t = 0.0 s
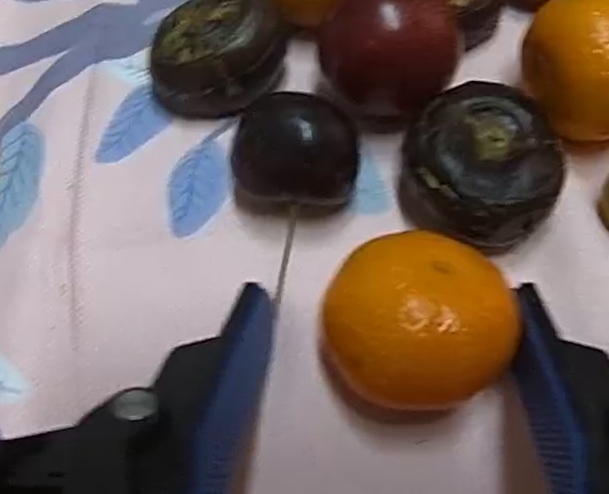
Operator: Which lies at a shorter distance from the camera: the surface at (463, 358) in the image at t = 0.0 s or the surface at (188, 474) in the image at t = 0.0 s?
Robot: the surface at (188, 474) in the image at t = 0.0 s
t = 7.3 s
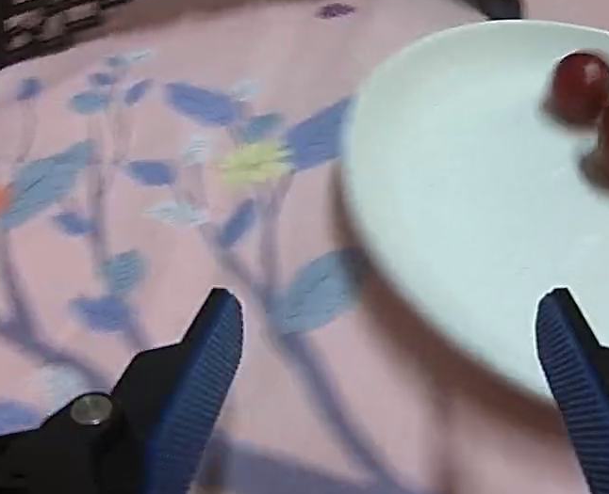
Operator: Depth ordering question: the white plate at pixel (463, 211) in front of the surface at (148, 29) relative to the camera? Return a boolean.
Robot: true
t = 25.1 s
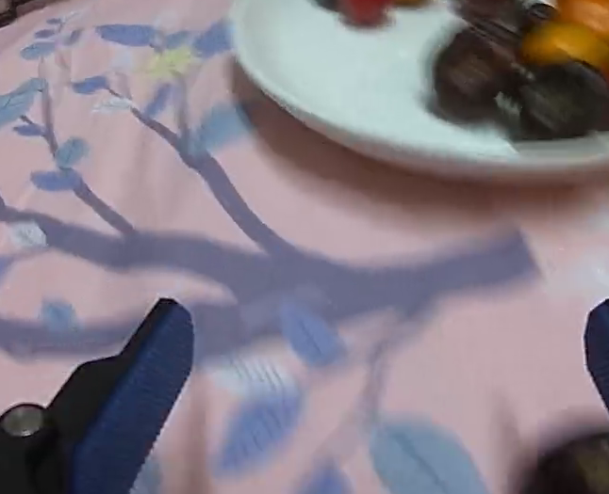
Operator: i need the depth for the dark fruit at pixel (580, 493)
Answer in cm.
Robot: 12.6 cm
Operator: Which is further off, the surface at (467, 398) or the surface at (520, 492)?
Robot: the surface at (467, 398)
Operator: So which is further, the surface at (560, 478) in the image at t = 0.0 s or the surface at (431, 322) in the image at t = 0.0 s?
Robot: the surface at (431, 322) in the image at t = 0.0 s
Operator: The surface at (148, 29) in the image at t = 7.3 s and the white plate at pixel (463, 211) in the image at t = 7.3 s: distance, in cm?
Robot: 24.6 cm
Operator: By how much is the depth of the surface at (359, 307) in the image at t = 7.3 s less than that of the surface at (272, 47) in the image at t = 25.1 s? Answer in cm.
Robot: 6.7 cm
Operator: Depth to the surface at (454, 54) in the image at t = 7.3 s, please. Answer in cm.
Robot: 28.4 cm
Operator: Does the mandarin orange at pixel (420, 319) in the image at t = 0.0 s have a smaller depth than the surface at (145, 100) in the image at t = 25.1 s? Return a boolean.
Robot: true
